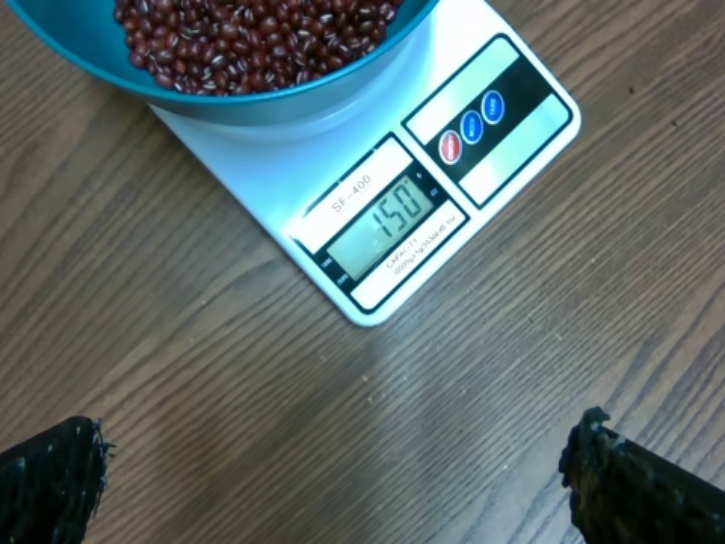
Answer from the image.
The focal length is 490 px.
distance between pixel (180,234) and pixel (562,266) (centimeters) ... 19.2
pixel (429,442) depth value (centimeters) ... 23.8
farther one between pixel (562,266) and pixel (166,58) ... pixel (562,266)
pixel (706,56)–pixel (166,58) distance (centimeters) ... 27.2
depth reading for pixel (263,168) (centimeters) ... 22.5
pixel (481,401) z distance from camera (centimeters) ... 24.1
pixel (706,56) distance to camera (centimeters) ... 26.5
